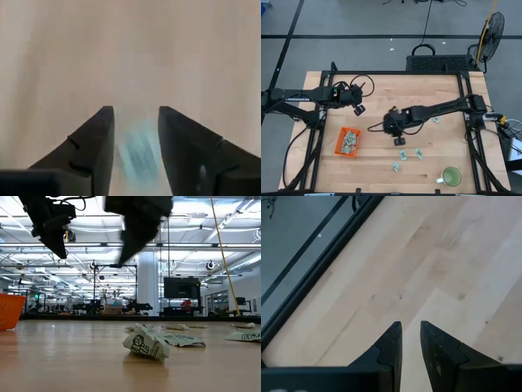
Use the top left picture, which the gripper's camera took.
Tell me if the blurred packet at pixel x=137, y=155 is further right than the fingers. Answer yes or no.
yes
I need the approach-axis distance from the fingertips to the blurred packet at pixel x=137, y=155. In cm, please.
7.7 cm
